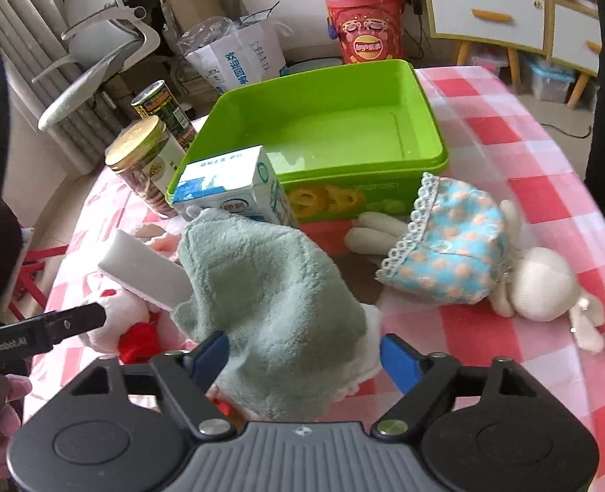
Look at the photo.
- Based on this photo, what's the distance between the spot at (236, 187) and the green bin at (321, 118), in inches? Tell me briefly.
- I get 9.7 inches.
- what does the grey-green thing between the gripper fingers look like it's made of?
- It looks like soft, fuzzy fabric, like a towel.
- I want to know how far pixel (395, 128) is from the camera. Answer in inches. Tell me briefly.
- Maybe 12.7 inches.
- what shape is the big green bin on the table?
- It's rectangular with rounded corners.
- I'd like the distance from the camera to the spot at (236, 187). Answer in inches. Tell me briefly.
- Roughly 7.0 inches from the viewpoint.
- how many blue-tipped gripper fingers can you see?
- There are two.
